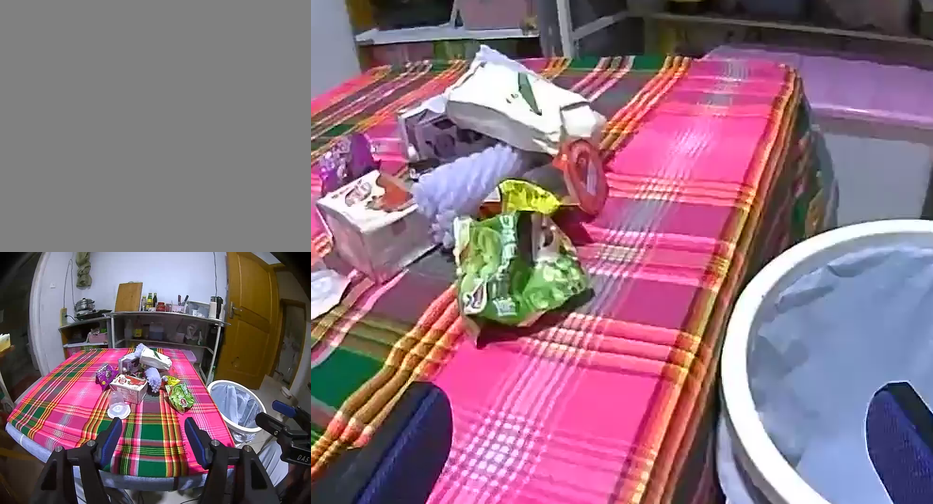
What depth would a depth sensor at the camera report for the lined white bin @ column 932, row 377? 0.36 m
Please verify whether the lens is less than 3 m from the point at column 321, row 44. Yes
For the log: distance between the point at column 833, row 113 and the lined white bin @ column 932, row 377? 0.70 m
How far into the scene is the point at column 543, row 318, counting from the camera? 0.27 m
